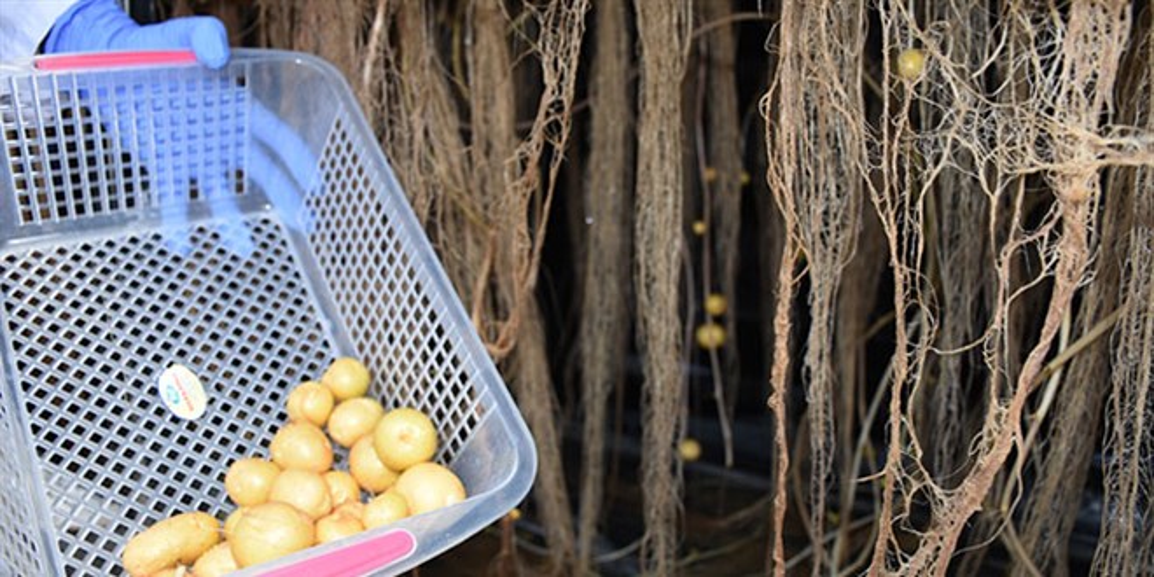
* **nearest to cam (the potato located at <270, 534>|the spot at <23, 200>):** potato located at <270, 534>
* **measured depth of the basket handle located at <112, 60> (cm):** 109.1
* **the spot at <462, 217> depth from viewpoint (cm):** 131.3
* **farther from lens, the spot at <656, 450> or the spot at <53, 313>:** spot at <656, 450>
